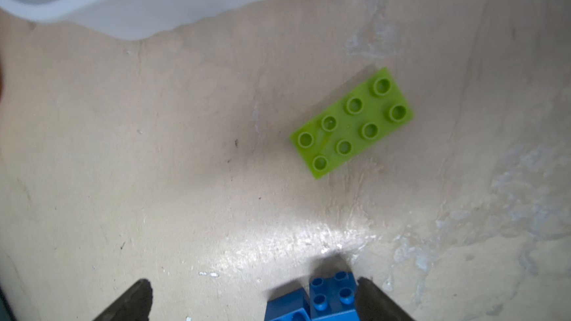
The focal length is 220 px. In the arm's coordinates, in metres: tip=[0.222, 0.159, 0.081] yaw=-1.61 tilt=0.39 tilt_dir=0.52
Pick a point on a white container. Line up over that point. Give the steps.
White container: at (166, 6)
Going straight down, the gripper lands at: (275, 230)
Gap right in the picture ~ -0.057 m
Gap up in the picture ~ 0.127 m
Picture right, in the arm's axes = (cos(yaw), sin(yaw)) = (cos(-1.61), sin(-1.61)) = (-0.039, -0.999)
Picture up, in the arm's axes = (-sin(yaw), cos(yaw)) = (0.999, -0.039)
Move = gap right * picture right + gap up * picture up = -0.057 * (-0.039, -0.999) + 0.127 * (0.999, -0.039) = (0.129, 0.052) m
New position = tip + move = (0.222, 0.159) + (0.129, 0.052) = (0.351, 0.211) m
Distance to move = sqrt(0.129**2 + 0.052**2) = 0.139 m
Lined up before moving (within 0.02 m)? 0.139 >= 0.02, so no
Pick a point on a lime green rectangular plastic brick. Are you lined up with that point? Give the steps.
Lime green rectangular plastic brick: at (372, 111)
Going straight down, the gripper lands at: (275, 230)
Gap right in the picture ~ 0.056 m
Gap up in the picture ~ 0.077 m
Picture right, in the arm's axes = (cos(yaw), sin(yaw)) = (cos(-1.61), sin(-1.61)) = (-0.039, -0.999)
Picture up, in the arm's axes = (-sin(yaw), cos(yaw)) = (0.999, -0.039)
Move = gap right * picture right + gap up * picture up = 0.056 * (-0.039, -0.999) + 0.077 * (0.999, -0.039) = (0.075, -0.059) m
New position = tip + move = (0.222, 0.159) + (0.075, -0.059) = (0.297, 0.100) m
Distance to move = sqrt(0.075**2 + (-0.059)**2) = 0.095 m
Lined up (within 0.02 m)? 0.095 >= 0.02, so no
